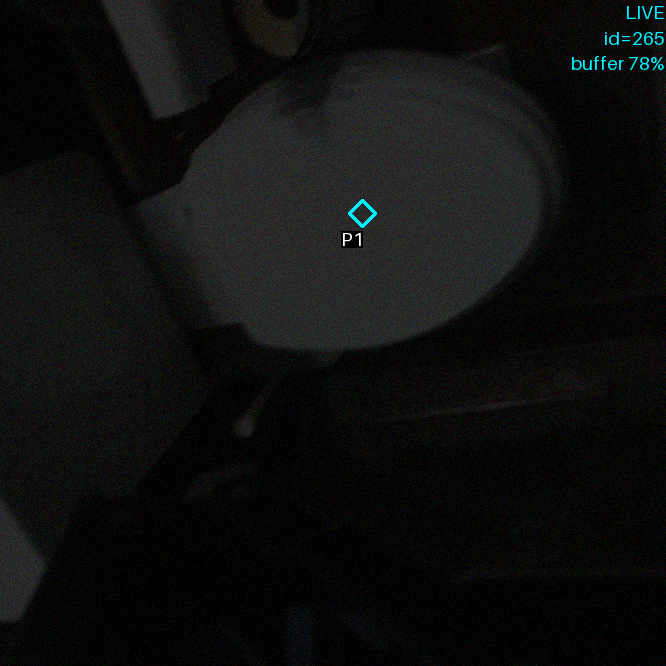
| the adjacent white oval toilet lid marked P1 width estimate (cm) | 44.7 |
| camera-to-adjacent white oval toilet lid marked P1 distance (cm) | 83.4 |
